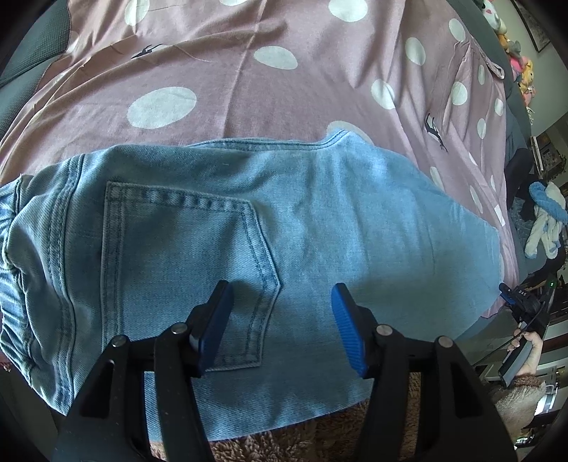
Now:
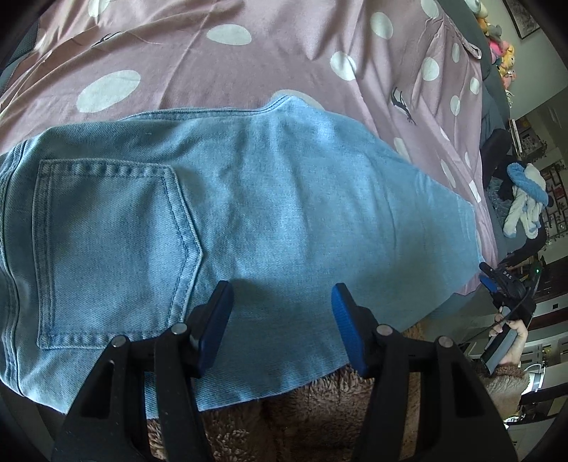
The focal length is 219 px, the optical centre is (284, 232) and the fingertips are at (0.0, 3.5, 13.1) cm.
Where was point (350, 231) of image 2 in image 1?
[399, 263]
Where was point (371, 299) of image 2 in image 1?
[411, 324]
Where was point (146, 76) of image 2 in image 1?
[202, 96]
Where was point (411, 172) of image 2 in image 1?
[447, 203]
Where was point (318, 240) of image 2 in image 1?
[376, 272]
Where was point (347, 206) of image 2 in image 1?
[397, 240]
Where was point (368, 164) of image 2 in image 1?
[413, 198]
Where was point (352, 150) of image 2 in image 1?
[400, 185]
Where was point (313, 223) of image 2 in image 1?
[372, 257]
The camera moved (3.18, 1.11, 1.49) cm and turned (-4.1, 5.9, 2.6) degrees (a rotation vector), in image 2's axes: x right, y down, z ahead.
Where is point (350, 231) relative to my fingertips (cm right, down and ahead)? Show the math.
Same point in image 1: (399, 263)
Lens distortion: too large to triangulate
Depth by eye ≈ 16.7 cm
Right of the camera ≈ 5.2 cm
Down from the camera ≈ -0.1 cm
From the fingertips = (right, down, depth) − fingertips = (5.2, -0.1, 16.7) − (0.0, 3.5, 13.1) = (5.2, -3.6, 3.6) cm
Between the fingers? no
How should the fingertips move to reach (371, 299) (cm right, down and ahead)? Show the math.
Same point in image 1: (411, 324)
Lens distortion: too large to triangulate
Depth by eye ≈ 15.6 cm
Right of the camera ≈ 6.9 cm
Down from the camera ≈ 5.2 cm
From the fingertips = (right, down, depth) − fingertips = (6.9, 5.2, 15.6) − (0.0, 3.5, 13.1) = (6.9, 1.7, 2.5) cm
Between the fingers? no
